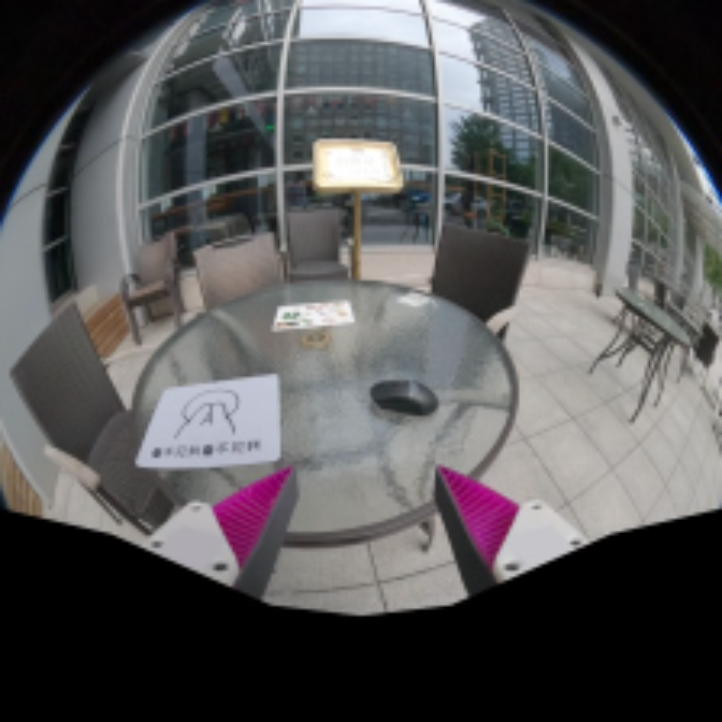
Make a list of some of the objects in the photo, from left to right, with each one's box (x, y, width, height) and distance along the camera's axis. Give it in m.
1. brown wicker chair: [119, 232, 65, 113], 2.347 m
2. small round metal table: [132, 280, 387, 268], 0.368 m
3. white printed card: [135, 374, 145, 97], 0.434 m
4. brown wicker chair: [193, 232, 91, 77], 1.428 m
5. white printed card: [271, 300, 84, 32], 0.780 m
6. black metal chair: [287, 210, 61, 70], 2.502 m
7. gold sign stand: [313, 139, 90, 141], 1.117 m
8. black computer mouse: [371, 380, 67, 36], 0.455 m
9. black metal chair: [432, 226, 97, 112], 1.283 m

